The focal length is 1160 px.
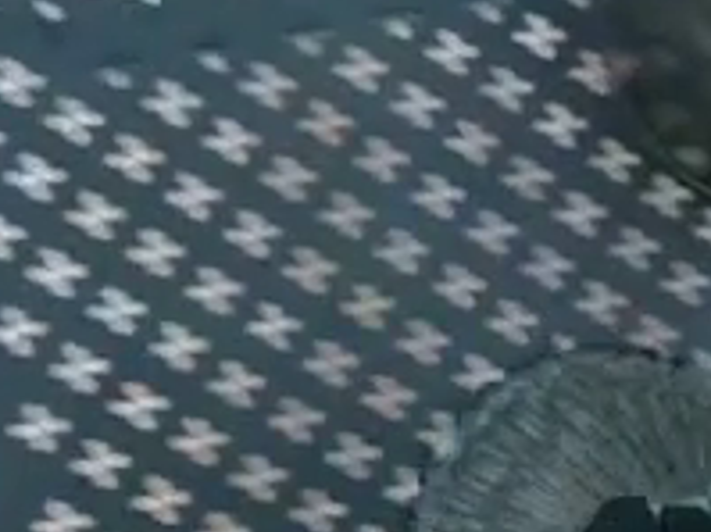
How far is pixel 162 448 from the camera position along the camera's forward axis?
0.650 ft

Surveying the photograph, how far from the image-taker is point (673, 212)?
0.203m

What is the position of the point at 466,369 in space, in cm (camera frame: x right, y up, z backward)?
(2.0, -1.8, -20.0)

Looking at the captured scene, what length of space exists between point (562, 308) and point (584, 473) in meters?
0.029

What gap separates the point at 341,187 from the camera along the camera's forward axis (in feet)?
0.666

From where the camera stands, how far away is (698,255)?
20.2 centimetres

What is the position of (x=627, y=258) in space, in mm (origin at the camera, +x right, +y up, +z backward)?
(48, 1, -202)

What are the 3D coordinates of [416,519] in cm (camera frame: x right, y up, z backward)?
(1.1, -4.3, -19.7)

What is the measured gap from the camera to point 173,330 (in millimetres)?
200

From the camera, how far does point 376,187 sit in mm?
203

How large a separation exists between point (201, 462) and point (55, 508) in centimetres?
2.4

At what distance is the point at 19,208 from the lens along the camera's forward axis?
203mm

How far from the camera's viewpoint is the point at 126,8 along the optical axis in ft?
0.677

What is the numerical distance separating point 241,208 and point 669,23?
78mm

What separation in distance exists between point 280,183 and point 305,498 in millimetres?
53

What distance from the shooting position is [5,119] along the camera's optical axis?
0.204 meters

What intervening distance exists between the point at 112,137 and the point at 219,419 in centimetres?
5.0

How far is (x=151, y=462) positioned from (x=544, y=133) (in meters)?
0.087
